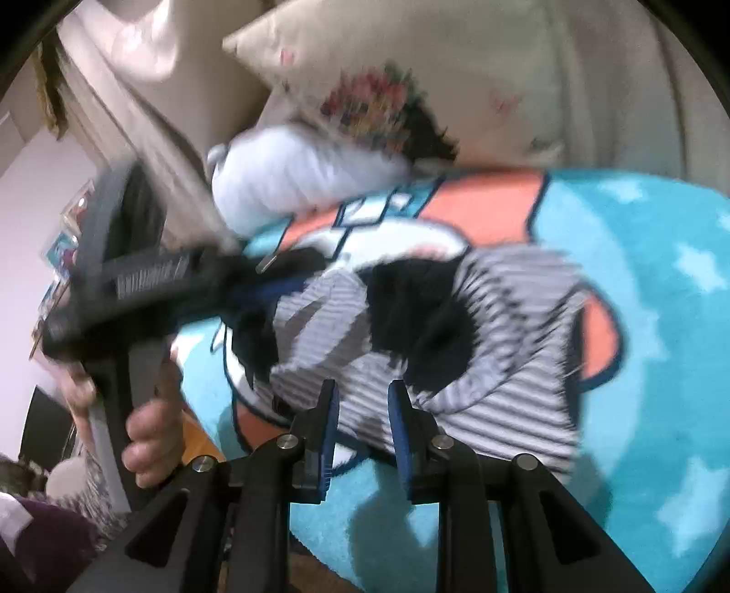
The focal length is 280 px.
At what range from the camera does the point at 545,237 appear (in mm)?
178

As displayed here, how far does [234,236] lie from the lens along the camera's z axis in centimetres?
54.8

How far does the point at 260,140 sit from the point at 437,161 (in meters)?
0.265

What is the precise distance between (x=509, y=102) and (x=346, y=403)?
0.277m

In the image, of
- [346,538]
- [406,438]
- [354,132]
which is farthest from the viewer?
[354,132]

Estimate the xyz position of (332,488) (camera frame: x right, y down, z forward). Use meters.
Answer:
(-0.018, 0.106, 0.144)

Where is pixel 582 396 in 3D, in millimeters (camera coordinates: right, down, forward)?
(112, 43, 105)

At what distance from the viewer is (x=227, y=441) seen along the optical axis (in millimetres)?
217

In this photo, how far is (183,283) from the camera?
0.078m

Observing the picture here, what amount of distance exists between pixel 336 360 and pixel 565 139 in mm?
314

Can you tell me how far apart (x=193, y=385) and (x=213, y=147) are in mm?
417

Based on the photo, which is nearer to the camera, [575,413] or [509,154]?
[575,413]

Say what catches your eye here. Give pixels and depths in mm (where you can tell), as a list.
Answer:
- blanket (662,319)
- pants (479,356)
- cream cushion (434,82): 172 mm
- white pillow (292,178): 362 mm

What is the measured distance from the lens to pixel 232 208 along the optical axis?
17.73 inches

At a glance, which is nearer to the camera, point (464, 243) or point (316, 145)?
point (464, 243)

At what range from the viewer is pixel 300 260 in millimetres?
119

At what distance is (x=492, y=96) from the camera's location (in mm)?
167

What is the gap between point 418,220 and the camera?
274 millimetres
